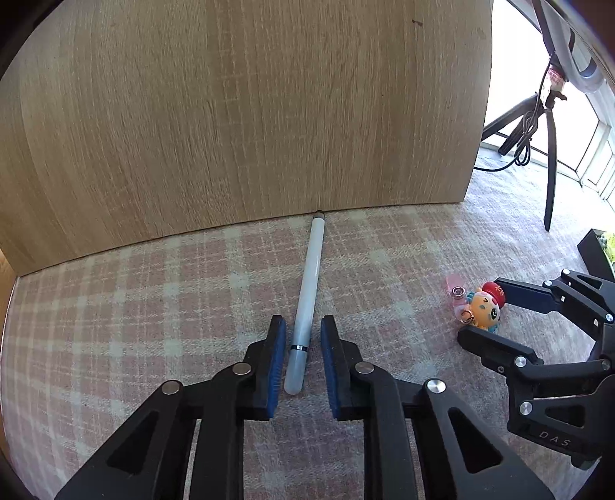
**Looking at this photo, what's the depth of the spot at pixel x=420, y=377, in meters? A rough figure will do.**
about 0.11 m

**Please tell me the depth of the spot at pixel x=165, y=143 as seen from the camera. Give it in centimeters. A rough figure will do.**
about 11 cm

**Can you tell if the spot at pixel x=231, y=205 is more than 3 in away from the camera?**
yes

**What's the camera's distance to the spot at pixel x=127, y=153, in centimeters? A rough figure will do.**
about 11 cm

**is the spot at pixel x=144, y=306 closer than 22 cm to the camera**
yes

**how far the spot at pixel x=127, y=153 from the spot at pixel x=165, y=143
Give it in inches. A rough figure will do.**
about 1 in

